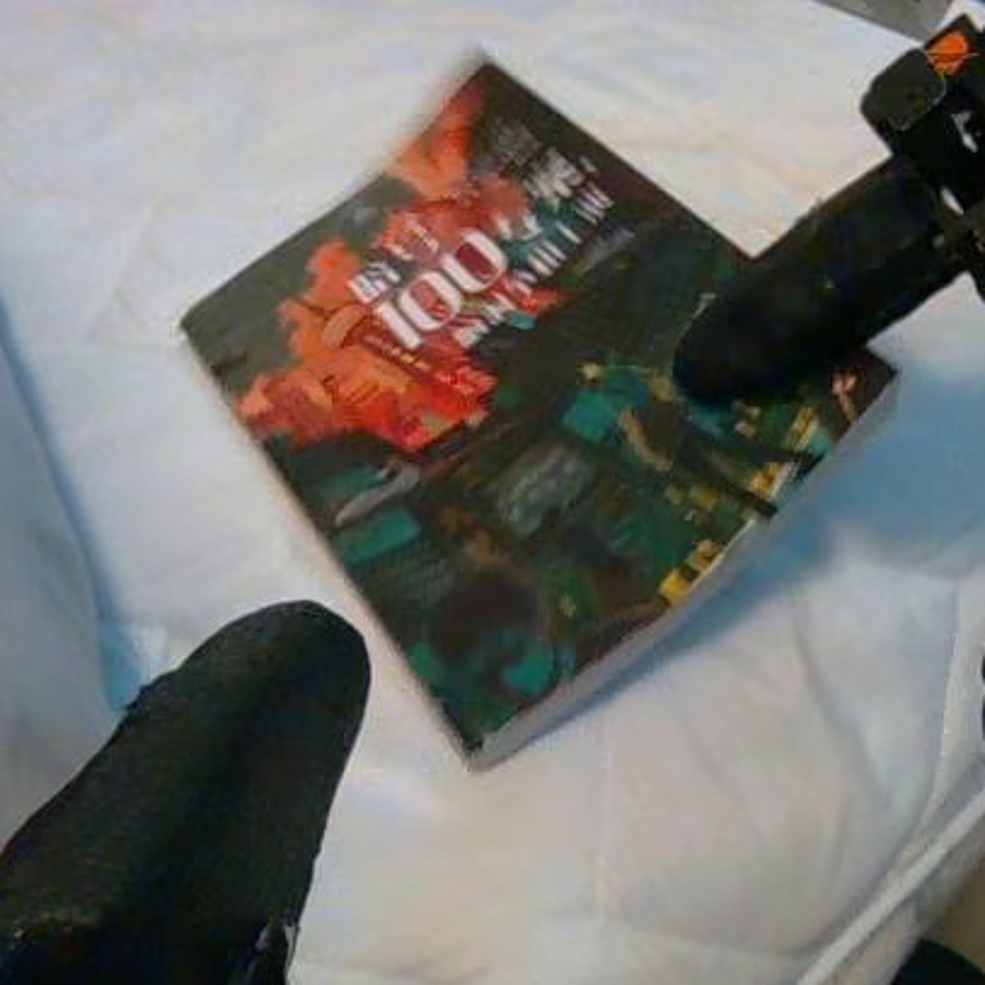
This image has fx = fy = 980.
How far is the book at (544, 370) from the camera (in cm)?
33.1
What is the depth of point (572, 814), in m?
0.27
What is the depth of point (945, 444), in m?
0.34
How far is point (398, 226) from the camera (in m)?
0.36
